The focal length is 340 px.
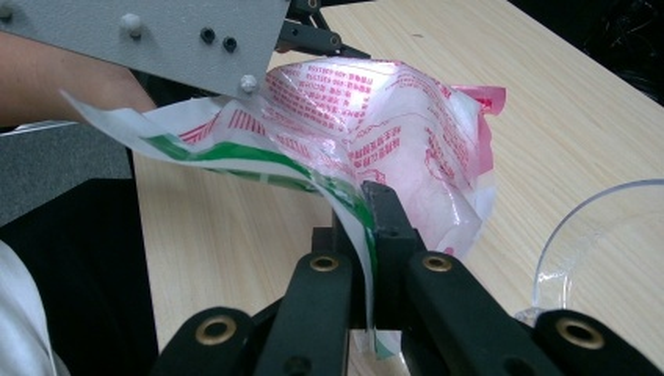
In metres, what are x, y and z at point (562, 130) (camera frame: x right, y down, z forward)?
(0.261, -0.064, 0.380)

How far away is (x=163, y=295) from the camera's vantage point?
0.787 feet

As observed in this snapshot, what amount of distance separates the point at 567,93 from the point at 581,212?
0.376 m

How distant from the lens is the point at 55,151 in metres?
1.117

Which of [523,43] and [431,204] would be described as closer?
[431,204]

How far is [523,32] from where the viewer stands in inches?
20.13

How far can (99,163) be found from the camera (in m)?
1.107

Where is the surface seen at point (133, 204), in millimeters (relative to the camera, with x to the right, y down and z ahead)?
(-205, 17, 351)

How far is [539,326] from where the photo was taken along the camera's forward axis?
0.190ft

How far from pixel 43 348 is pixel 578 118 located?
21.61 inches

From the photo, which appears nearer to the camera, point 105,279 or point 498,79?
point 105,279

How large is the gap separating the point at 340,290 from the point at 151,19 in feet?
0.308

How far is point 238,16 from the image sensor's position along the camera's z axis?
10.6 cm

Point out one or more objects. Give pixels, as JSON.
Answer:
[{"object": "bag", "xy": [376, 133]}]

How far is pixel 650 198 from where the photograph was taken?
0.380ft

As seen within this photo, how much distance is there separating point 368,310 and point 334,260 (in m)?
0.017

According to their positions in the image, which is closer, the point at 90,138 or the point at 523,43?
the point at 523,43

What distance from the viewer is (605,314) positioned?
0.255 meters
